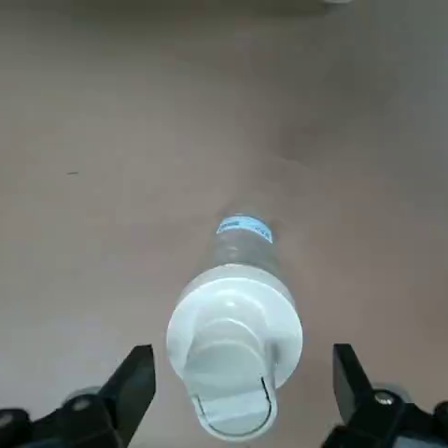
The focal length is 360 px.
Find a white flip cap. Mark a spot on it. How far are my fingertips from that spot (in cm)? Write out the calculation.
Where the fingertips would meet: at (246, 352), depth ≈ 15.6 cm
White flip cap: at (235, 343), depth ≈ 11.9 cm
Ahead = object depth - fingertip depth = 11.9 - 15.6 = -3.7 cm
Right of the fingertips ≈ -0.2 cm
Down from the fingertips ≈ -1.5 cm
Distance = √(ahead² + right² + down²) = √((-3.7)² + (-0.2)² + (-1.5)²) = 4.0 cm
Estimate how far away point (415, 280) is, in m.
0.39
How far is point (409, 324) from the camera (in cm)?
39.7
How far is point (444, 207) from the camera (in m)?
0.37
